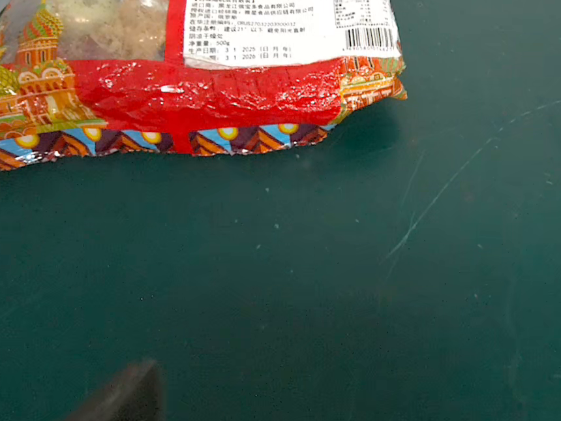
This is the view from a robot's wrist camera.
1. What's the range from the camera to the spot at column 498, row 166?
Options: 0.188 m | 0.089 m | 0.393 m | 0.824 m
0.188 m
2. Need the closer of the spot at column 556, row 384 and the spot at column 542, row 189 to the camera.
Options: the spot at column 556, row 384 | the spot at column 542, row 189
the spot at column 556, row 384
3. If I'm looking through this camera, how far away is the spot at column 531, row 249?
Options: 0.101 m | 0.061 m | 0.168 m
0.168 m
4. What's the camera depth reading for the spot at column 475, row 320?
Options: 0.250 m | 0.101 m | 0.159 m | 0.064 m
0.159 m
